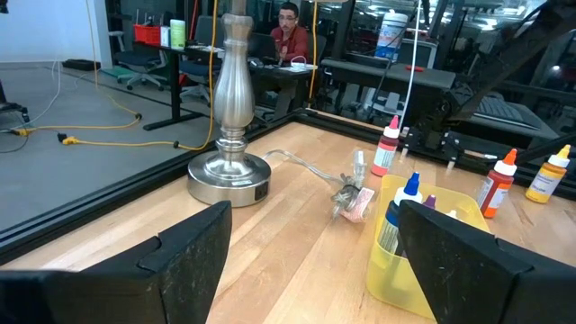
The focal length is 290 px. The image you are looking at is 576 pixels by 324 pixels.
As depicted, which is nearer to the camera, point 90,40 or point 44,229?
point 44,229

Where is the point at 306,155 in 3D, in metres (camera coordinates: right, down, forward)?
(0.034, -0.020, 0.618)

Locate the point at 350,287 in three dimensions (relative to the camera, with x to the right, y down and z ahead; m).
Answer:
(0.063, 0.130, 0.307)

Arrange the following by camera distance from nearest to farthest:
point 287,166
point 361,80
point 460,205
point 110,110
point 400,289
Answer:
point 400,289 < point 460,205 < point 287,166 < point 361,80 < point 110,110

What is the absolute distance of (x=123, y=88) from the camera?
10.862 ft

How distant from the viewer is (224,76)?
0.38 meters

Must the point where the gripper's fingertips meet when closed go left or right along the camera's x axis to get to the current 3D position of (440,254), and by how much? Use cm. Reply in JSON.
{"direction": "right", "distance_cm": 3.2}

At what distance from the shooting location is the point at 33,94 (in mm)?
2684

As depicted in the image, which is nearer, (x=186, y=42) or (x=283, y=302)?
(x=283, y=302)

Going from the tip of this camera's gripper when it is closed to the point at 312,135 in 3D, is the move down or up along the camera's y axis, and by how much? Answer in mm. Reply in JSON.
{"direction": "up", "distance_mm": 94}

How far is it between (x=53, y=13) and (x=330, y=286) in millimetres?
4295

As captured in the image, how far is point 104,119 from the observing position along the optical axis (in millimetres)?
2430

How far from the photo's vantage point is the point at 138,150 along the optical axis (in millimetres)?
2058

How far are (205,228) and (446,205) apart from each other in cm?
39.3

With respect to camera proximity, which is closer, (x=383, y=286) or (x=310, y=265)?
(x=383, y=286)

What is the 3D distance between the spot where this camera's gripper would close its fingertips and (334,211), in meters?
0.30

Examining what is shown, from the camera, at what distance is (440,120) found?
0.66 meters

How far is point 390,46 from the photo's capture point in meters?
1.64

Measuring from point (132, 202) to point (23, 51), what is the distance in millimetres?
4011

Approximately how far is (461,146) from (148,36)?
223.9 centimetres

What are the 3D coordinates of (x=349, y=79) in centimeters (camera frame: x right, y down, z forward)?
(22.0, -31.8, 108.5)

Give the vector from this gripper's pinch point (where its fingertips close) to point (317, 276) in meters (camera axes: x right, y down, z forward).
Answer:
(0.019, 0.101, 0.203)

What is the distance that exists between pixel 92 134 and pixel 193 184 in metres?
2.23

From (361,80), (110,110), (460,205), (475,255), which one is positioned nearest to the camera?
(475,255)

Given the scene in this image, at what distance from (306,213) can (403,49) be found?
4.881ft

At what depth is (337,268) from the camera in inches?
12.94

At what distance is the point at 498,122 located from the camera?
32.55 inches
